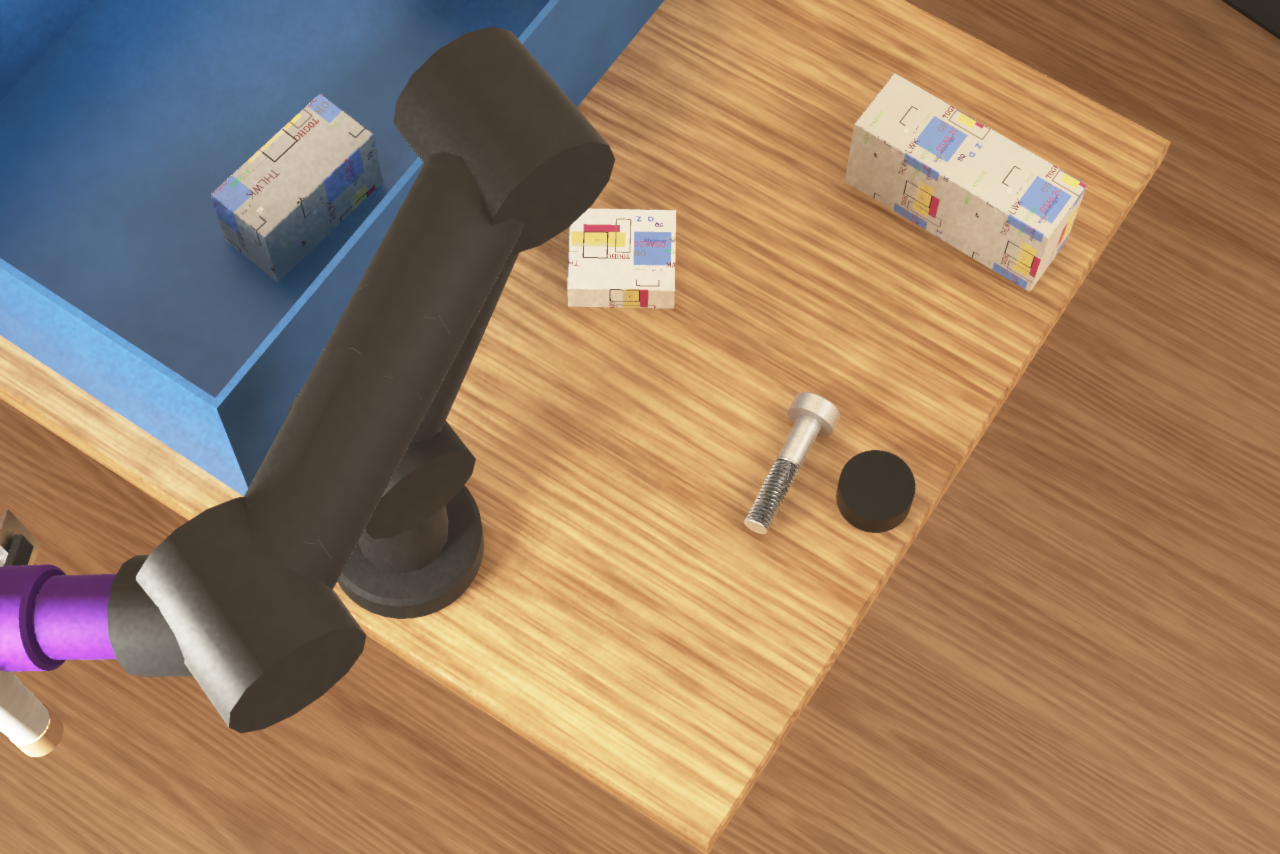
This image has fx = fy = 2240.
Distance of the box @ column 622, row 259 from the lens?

Around 1.76 m.

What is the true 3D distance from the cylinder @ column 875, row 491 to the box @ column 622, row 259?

Around 0.27 m.

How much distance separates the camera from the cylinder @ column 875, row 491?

Around 1.68 m.

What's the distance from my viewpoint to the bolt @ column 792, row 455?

Around 1.69 m.

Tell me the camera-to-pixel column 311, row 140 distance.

Around 1.75 m.

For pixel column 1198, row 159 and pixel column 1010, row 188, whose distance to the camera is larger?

Pixel column 1198, row 159.

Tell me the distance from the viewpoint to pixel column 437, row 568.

Around 1.65 m.

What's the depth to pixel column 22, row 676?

Around 2.49 m.

